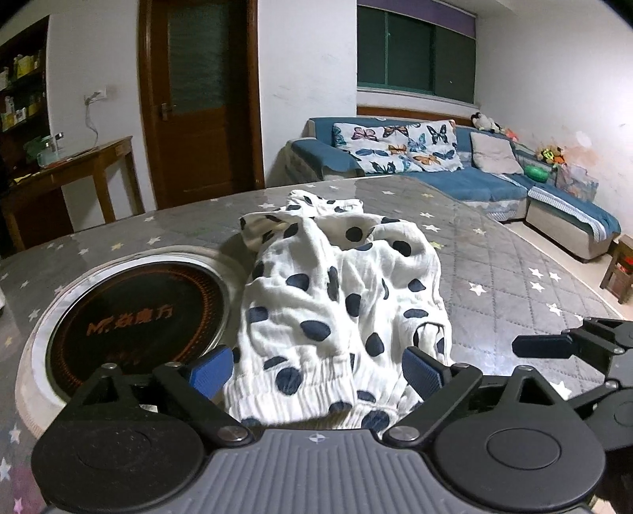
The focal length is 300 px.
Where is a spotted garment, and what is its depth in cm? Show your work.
Pixel: (341, 290)
Edges: (242, 304), (450, 324)
Apparent span = √((450 − 242)² + (324 − 304)²) = 209 px
Real span ≈ 18.0 cm
Depth = focal length × real span / apparent span = 300 × 18.0 / 209 = 25.8 cm
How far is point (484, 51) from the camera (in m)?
2.331
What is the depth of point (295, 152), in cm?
180.6
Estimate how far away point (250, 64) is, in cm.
161.6
